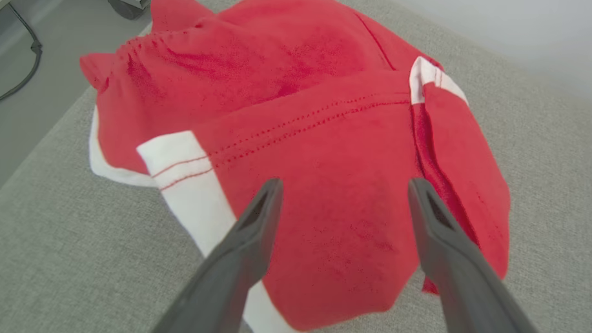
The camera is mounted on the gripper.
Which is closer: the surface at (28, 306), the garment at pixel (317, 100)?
the garment at pixel (317, 100)
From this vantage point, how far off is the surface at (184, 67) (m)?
Roughly 0.149 m.
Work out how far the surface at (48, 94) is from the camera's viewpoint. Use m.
0.607 m, roughly.
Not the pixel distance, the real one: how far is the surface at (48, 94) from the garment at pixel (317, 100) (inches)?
I'd say 26.1 in.
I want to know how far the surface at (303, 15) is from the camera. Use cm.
About 15.5 cm from the camera.
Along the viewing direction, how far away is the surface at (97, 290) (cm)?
I'd say 19.1 cm.
